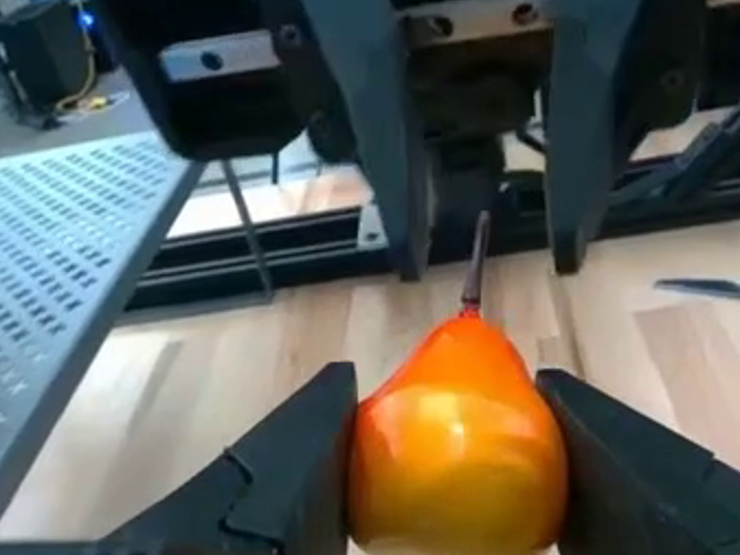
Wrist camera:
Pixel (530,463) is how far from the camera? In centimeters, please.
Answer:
8.4 cm
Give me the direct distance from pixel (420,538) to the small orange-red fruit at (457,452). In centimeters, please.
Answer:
1.1 cm
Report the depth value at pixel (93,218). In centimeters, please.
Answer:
35.5 cm
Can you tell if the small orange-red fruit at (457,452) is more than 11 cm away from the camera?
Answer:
no
